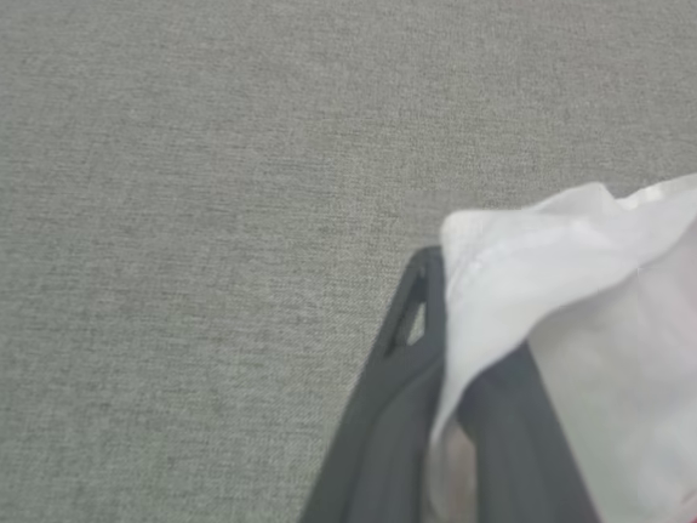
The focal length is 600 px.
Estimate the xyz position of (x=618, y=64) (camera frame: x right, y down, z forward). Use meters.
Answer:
(0.128, -0.095, 0.262)

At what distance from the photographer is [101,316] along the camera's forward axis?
0.207m

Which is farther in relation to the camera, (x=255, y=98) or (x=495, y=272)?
(x=255, y=98)

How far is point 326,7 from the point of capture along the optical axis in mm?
291

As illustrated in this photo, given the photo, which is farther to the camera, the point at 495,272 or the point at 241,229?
the point at 241,229

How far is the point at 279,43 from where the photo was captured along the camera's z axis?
0.275 meters

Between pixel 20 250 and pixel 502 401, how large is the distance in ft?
0.647

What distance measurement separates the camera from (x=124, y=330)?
204mm

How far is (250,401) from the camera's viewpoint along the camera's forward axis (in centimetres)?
19.1

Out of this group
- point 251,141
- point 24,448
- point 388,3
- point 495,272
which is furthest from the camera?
point 388,3

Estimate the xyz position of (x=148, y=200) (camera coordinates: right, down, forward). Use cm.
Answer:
(-6.9, -2.2, 22.8)

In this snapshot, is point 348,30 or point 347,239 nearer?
point 347,239

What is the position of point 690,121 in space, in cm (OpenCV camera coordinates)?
(15.2, -6.2, 23.8)

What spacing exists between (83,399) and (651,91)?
0.825 feet

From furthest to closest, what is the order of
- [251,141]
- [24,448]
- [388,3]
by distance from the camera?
[388,3]
[251,141]
[24,448]

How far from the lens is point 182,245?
21.7 centimetres

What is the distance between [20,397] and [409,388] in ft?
0.528

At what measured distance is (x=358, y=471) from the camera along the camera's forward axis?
0.208 feet

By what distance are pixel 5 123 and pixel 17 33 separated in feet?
0.192

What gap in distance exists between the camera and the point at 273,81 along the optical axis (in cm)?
26.0

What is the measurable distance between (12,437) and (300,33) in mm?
192

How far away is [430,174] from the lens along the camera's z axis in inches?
8.97

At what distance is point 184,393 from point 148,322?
2.7 centimetres
